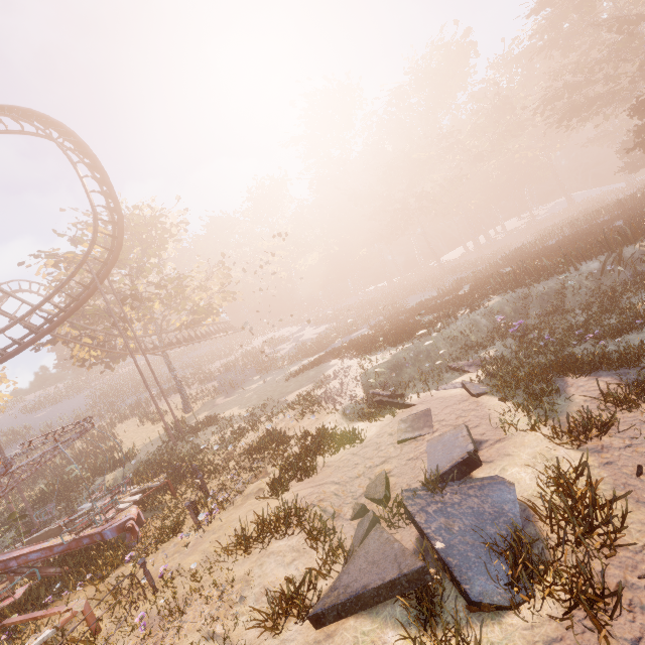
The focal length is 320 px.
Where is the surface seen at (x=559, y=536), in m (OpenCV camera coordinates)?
(3.04, 2.74, 4.12)

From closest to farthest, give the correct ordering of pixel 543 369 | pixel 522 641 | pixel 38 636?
pixel 522 641, pixel 38 636, pixel 543 369

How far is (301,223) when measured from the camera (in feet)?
185

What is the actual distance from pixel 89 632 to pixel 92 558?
445cm

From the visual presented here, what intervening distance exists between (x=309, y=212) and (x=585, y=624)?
6543 cm

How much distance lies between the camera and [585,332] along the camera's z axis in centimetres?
1009

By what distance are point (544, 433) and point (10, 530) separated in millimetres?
26097

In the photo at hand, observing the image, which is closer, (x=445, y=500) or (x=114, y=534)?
(x=445, y=500)

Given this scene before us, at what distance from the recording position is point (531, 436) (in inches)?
255

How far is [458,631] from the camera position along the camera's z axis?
11.3 ft

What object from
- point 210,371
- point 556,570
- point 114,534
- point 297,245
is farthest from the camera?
point 297,245

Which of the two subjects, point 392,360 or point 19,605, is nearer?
point 19,605

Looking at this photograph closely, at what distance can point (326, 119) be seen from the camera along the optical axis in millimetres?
61281

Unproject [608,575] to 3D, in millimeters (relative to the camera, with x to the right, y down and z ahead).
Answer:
(3173, 2815, 3582)

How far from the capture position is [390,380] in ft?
46.2

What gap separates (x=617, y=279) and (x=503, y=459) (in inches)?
462

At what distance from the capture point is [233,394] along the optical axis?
31156 mm

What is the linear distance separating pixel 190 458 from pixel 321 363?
10911 mm

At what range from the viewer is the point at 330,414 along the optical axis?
42.3 ft

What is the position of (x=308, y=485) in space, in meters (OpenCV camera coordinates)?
(-0.36, 4.31, 8.55)

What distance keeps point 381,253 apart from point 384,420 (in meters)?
60.9

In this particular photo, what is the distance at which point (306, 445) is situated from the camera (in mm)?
10727

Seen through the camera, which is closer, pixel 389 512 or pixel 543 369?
pixel 389 512
